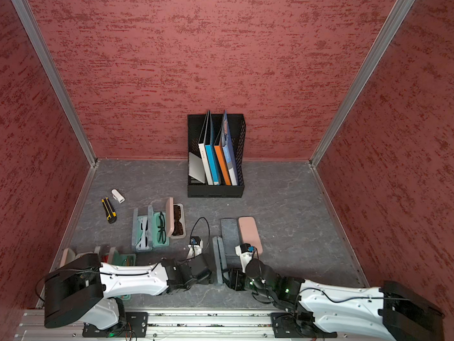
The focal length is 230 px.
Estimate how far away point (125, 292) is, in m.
0.499
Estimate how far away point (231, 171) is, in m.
0.959
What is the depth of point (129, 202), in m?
1.063
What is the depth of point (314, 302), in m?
0.560
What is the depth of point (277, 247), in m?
0.931
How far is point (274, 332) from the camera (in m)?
0.741
